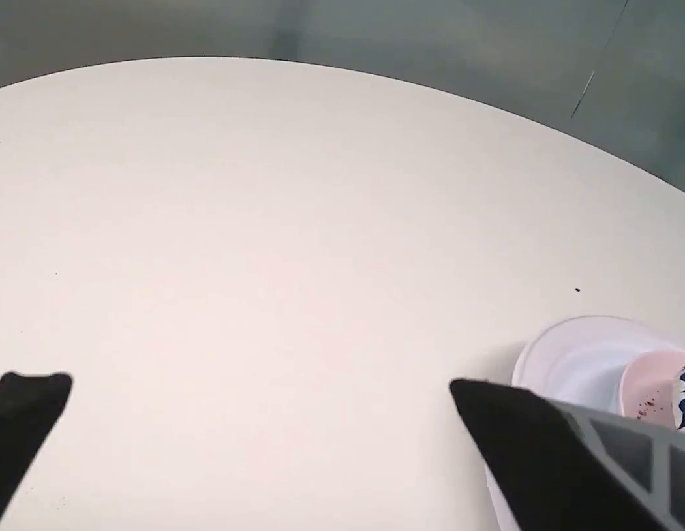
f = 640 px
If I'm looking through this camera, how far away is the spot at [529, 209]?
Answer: I'd estimate 58.9 cm.
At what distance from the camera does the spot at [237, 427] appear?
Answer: Maybe 30.6 cm.
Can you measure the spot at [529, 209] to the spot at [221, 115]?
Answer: About 29.4 cm, straight-line.
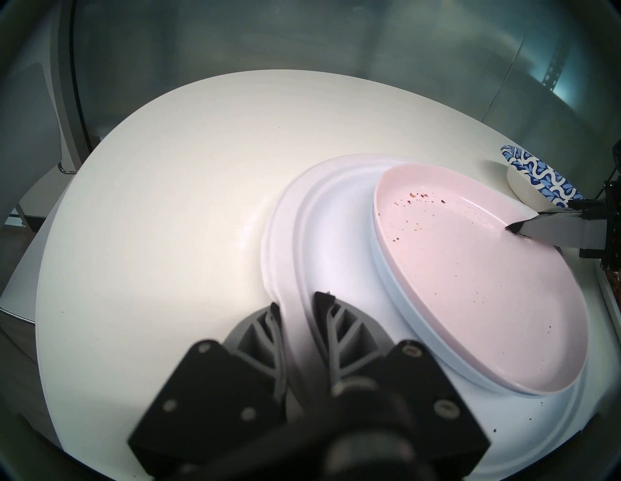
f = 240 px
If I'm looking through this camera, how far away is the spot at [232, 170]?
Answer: I'd estimate 18.5 cm.
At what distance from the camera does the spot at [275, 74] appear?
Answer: Maybe 41.4 cm.
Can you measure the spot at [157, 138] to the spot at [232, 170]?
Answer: About 8.6 cm, straight-line.
